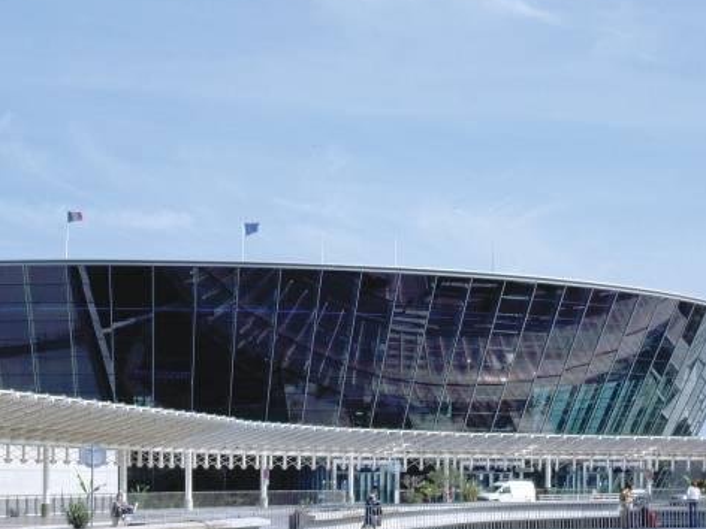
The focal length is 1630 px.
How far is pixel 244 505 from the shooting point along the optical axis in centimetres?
6621

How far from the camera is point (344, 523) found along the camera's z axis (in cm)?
6182

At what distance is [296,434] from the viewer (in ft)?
233

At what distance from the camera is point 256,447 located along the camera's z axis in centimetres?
6874

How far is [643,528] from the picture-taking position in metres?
53.5

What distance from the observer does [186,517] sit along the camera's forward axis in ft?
167
